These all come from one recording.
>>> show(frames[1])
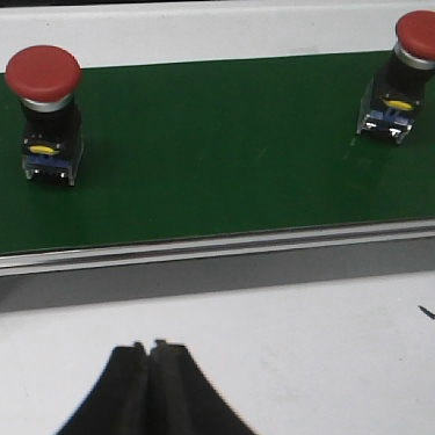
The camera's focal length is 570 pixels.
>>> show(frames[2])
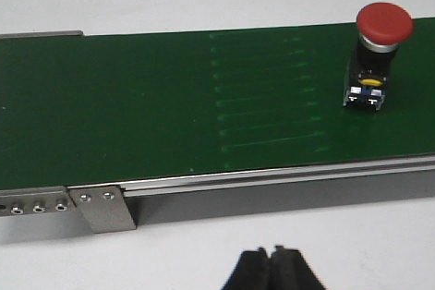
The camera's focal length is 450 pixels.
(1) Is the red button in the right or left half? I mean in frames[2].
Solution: right
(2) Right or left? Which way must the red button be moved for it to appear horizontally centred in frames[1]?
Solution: right
